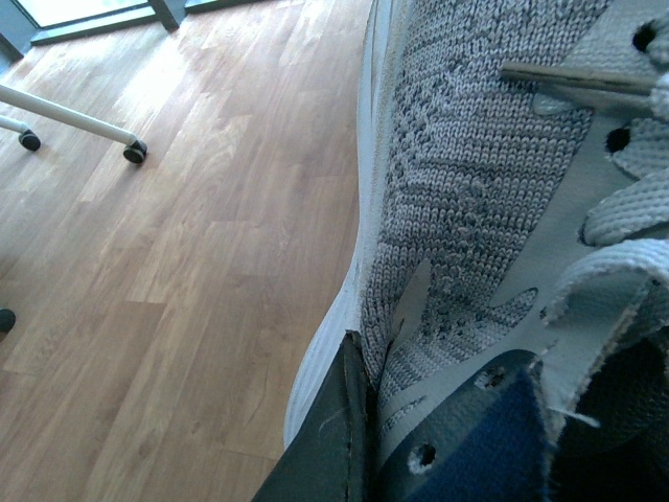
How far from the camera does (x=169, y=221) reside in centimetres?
92.1

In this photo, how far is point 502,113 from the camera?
0.246 ft

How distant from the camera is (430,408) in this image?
7.1 cm

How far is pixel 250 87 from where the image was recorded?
1.12m

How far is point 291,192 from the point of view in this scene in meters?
0.84

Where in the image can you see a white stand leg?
(74,114)

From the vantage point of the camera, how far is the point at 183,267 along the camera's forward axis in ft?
2.73

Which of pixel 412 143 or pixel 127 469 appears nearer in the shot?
pixel 412 143

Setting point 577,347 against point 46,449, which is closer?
point 577,347

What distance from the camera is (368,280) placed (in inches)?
3.47

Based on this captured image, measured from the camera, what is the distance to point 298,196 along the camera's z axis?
829 mm

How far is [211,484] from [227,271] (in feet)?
1.17

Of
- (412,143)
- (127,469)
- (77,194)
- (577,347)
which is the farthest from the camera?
(77,194)

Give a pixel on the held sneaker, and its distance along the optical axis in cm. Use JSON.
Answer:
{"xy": [471, 208], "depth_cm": 7.7}

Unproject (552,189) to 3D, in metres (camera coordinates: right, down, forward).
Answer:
(0.038, -0.012, 0.073)

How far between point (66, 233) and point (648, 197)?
3.973 ft

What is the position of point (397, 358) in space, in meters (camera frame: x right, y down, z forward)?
(0.013, 0.021, 0.085)

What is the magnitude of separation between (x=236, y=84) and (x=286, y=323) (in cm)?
77.3

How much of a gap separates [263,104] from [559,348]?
108.5 cm
